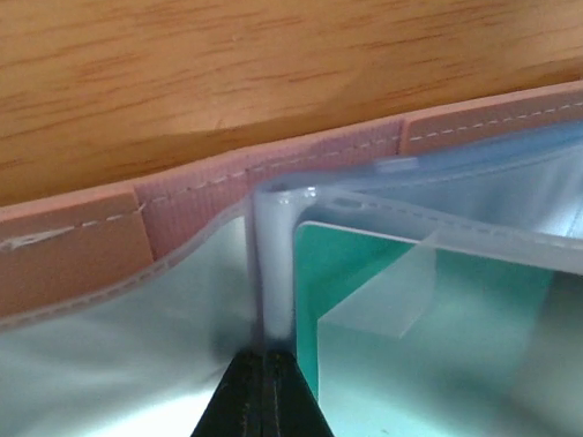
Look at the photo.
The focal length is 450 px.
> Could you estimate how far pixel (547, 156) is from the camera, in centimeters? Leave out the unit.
8.5
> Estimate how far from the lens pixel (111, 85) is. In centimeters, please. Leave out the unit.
5.7
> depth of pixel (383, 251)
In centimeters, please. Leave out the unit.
7.8
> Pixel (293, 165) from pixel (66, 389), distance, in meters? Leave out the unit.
0.056
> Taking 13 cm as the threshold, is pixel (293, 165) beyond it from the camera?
nope
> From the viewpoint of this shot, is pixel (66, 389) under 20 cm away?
yep
